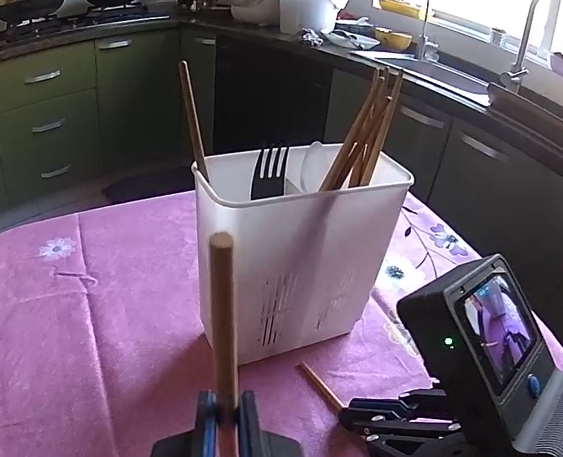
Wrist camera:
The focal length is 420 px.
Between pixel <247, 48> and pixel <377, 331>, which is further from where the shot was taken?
Pixel <247, 48>
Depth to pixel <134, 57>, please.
Approx. 1.61m
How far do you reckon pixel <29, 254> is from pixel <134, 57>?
Approx. 1.48m
